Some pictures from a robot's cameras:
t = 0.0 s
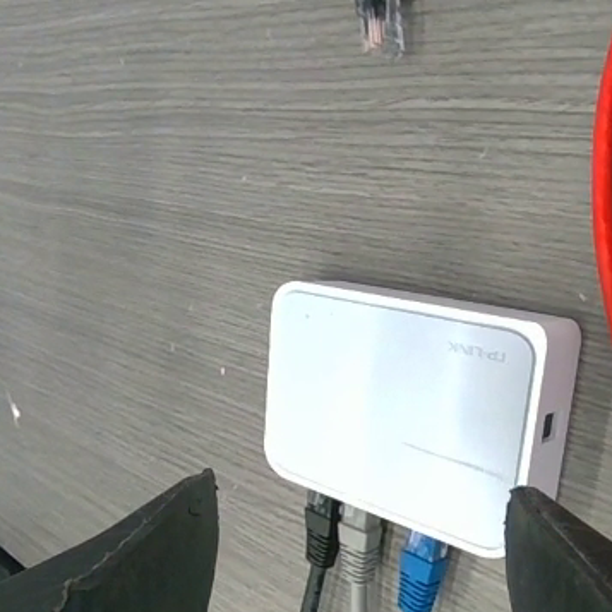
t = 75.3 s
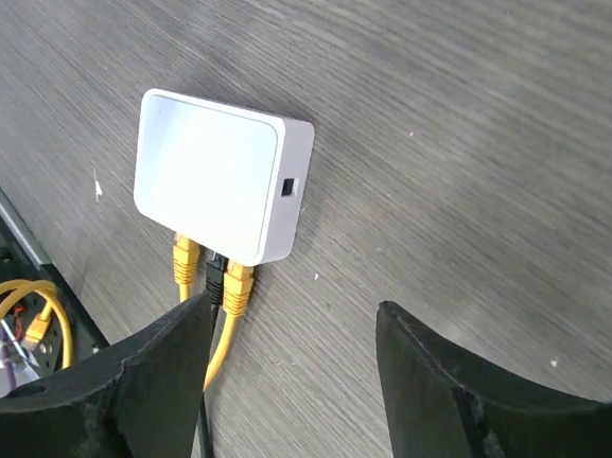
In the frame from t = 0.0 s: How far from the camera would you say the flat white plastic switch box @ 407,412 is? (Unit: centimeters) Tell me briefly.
Roughly 22.4 cm from the viewpoint.

